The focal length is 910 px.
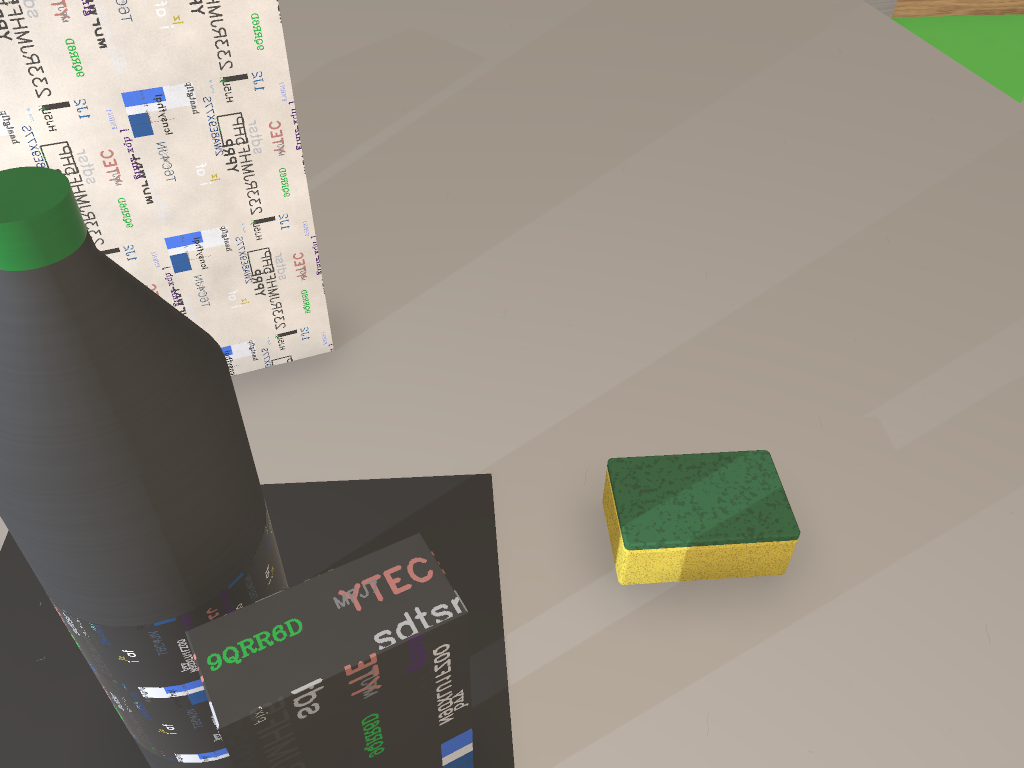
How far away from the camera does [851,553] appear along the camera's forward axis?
553 mm

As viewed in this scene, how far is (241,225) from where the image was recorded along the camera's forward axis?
1.901ft

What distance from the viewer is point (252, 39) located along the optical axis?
507 millimetres

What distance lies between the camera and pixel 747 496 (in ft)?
1.74

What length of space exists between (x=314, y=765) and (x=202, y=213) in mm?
359

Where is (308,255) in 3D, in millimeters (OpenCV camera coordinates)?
(-137, -87, 614)

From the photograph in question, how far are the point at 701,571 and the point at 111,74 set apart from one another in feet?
1.41

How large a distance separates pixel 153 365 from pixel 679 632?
33.9 centimetres

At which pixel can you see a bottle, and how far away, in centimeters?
[123, 468], 28.4 centimeters

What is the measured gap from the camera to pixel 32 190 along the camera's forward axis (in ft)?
0.85

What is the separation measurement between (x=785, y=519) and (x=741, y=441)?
0.348ft

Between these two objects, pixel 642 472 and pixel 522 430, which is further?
pixel 522 430

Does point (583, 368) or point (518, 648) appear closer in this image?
point (518, 648)

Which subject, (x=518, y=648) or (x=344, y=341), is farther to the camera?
(x=344, y=341)

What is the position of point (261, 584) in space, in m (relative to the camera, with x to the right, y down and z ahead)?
(-0.102, 0.082, 0.370)

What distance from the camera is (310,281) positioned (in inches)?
24.73

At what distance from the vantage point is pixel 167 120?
0.52 m

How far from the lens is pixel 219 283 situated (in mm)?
601
